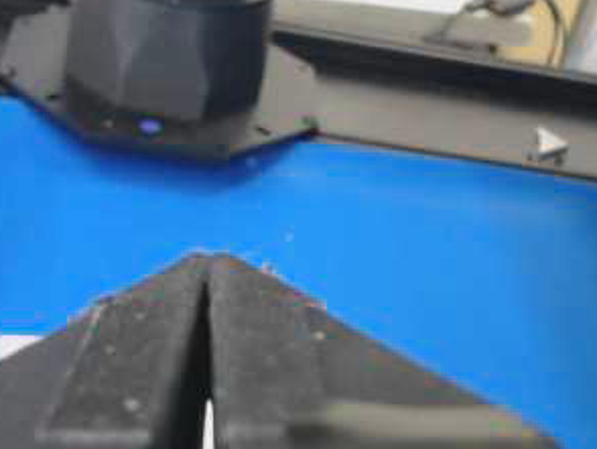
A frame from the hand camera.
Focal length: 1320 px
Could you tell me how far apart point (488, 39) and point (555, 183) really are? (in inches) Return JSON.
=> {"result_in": 12.9}
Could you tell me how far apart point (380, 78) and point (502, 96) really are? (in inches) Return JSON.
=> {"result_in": 3.6}
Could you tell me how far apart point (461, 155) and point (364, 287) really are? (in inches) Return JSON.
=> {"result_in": 7.6}
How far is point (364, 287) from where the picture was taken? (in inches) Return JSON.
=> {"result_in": 28.5}
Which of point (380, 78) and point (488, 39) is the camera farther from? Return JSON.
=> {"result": "point (488, 39)"}
